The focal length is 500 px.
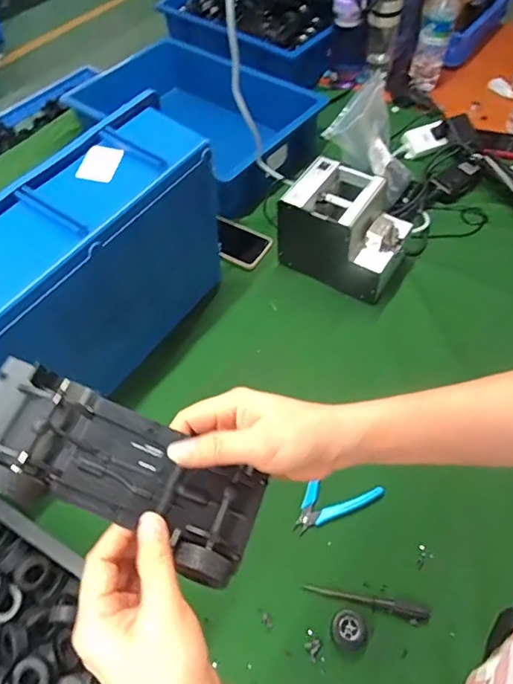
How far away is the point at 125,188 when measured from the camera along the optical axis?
551mm

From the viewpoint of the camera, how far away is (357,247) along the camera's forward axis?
2.526 feet

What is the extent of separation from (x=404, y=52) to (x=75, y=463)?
1205 millimetres

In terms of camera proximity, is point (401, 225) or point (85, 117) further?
point (85, 117)

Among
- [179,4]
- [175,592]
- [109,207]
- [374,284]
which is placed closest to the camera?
[175,592]

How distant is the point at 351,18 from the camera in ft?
3.535

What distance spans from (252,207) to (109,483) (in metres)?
0.675

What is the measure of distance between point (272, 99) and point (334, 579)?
2.981 feet

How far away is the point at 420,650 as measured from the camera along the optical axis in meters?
0.549

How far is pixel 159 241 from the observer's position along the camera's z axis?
0.658m

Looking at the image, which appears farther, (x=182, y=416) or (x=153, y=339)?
(x=153, y=339)

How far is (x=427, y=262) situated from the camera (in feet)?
2.828

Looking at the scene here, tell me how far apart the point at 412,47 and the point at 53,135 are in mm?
833

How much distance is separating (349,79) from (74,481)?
1.217m

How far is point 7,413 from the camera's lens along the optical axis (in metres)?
0.329

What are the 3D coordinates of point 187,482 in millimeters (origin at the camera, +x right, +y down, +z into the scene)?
(-46, 93, 334)

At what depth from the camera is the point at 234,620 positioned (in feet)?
1.875

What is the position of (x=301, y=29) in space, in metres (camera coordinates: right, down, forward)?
(0.109, -0.766, 1.203)

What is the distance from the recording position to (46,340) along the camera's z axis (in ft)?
1.885

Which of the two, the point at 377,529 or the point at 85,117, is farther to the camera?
the point at 85,117

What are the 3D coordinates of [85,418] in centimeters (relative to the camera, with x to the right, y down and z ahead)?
(-11.3, 5.1, 33.3)

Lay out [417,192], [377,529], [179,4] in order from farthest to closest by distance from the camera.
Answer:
[179,4] → [417,192] → [377,529]

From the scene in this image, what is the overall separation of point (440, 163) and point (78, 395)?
928mm
